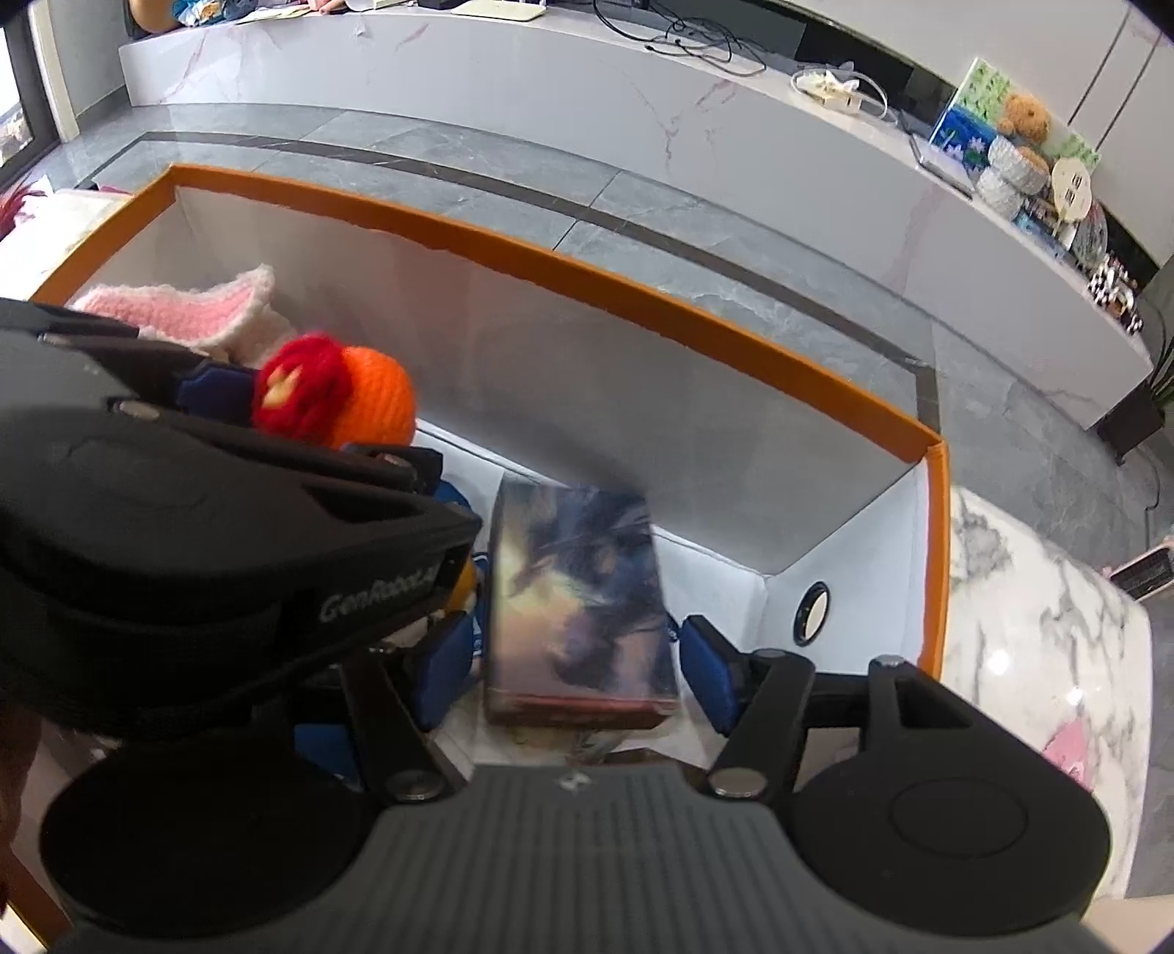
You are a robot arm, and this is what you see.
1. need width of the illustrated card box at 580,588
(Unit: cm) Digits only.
5.8
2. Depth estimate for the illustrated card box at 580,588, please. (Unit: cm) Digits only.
17.7
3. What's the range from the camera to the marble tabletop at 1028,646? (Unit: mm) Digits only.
238
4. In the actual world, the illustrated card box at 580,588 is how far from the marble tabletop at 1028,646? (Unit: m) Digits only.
0.283
